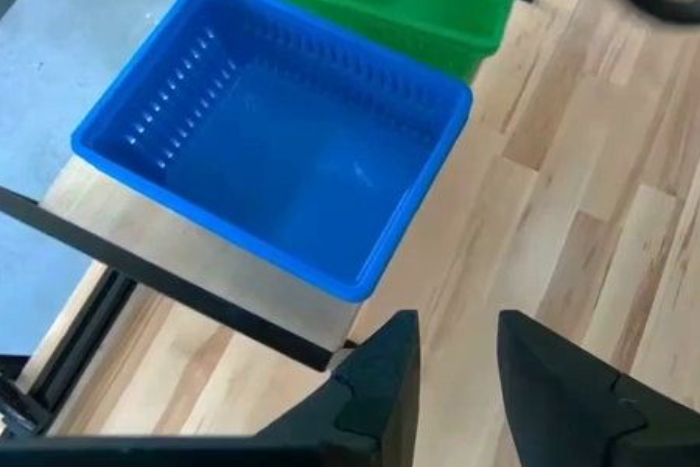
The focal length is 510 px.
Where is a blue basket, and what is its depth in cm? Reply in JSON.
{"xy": [266, 123], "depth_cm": 29.5}
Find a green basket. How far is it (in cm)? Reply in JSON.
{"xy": [428, 8], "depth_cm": 26.7}
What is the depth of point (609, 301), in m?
0.43
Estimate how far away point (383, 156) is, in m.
0.29
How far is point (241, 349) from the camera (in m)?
0.41
